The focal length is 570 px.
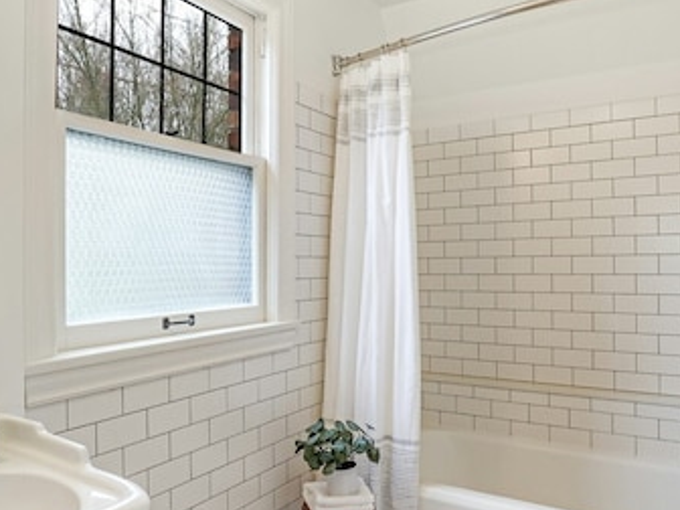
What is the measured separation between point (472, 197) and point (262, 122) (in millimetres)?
1252

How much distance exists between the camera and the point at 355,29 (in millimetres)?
2732

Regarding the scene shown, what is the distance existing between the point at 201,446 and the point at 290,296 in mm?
676

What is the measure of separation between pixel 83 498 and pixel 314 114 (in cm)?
180

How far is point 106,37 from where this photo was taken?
5.40 ft

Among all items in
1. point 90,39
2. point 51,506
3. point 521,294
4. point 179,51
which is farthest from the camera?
point 521,294

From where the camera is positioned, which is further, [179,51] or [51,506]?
[179,51]

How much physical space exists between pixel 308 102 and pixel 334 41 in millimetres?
379

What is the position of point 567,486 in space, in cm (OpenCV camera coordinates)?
(101, 105, 261)

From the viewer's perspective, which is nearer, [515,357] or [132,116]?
[132,116]

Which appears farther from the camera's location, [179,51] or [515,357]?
[515,357]

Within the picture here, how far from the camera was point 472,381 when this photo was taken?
290 centimetres

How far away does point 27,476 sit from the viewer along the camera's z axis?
96 cm

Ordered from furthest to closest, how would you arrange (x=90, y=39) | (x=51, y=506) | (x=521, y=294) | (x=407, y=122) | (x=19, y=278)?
(x=521, y=294) > (x=407, y=122) > (x=90, y=39) > (x=19, y=278) > (x=51, y=506)

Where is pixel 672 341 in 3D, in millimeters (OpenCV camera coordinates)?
(1380, 376, 2555)

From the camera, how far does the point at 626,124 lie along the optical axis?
8.78ft

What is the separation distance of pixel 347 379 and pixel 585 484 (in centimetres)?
122

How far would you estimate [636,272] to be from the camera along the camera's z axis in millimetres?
2628

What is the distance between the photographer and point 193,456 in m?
1.69

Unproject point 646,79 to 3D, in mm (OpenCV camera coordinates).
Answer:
(1261, -714, 2657)

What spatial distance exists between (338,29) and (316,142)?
0.55 m

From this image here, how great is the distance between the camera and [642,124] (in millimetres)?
2652

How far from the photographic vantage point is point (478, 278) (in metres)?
2.94
